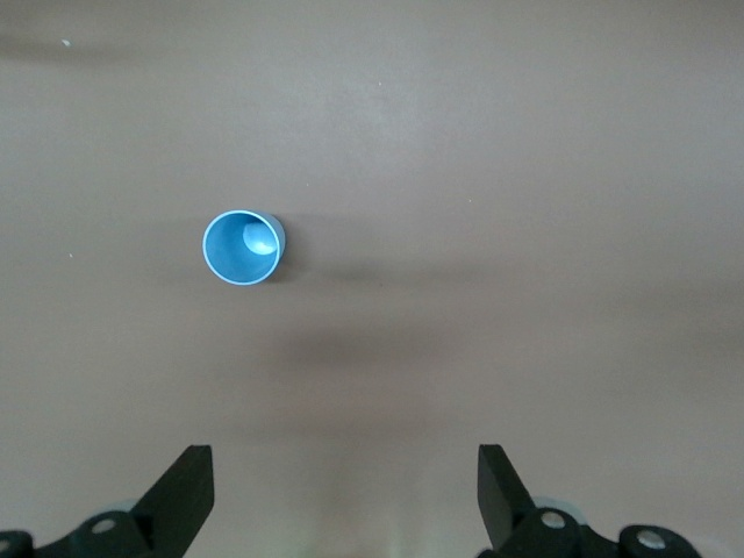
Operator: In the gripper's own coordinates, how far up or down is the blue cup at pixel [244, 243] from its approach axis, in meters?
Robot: Up 0.077m
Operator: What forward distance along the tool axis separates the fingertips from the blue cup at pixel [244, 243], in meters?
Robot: 0.405m
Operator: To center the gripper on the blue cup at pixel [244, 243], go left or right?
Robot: Left
